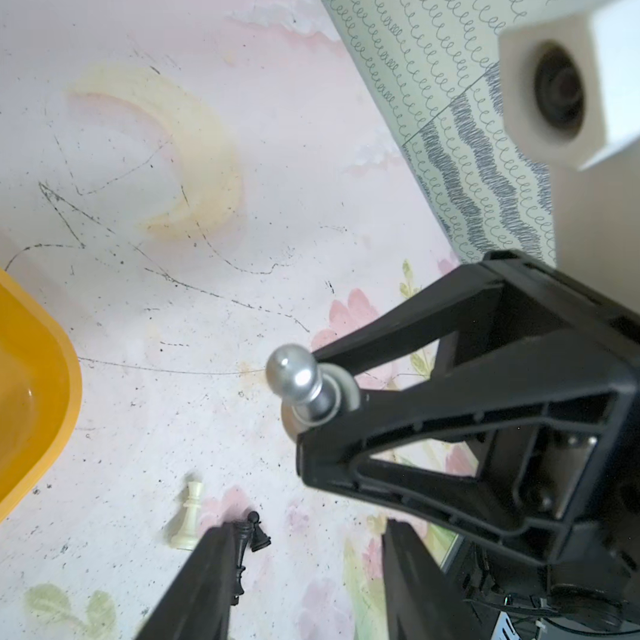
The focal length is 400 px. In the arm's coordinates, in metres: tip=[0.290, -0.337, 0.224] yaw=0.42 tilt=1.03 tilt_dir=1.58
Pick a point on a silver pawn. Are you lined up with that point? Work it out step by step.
Silver pawn: at (306, 384)
Spot straight below the gripper: (127, 531)
Gap right in the image ~ -0.007 m (measured in the arm's xy plane; from this camera angle, the point appears right of the landing spot)
Gap up in the image ~ 0.034 m
Image right, in the arm's axes = (cos(yaw), sin(yaw)) = (cos(0.42), sin(0.42)) = (0.913, 0.408)
Image up, in the arm's axes = (-sin(yaw), cos(yaw)) = (-0.408, 0.913)
Move = gap right * image right + gap up * image up = -0.007 * (0.913, 0.408) + 0.034 * (-0.408, 0.913) = (-0.020, 0.028) m
Target = tip + move = (0.290, -0.337) + (-0.020, 0.028) = (0.270, -0.309) m
Distance to move = sqrt((-0.020)**2 + 0.028**2) = 0.034 m
Lined up (within 0.02 m)? 0.034 >= 0.02, so no
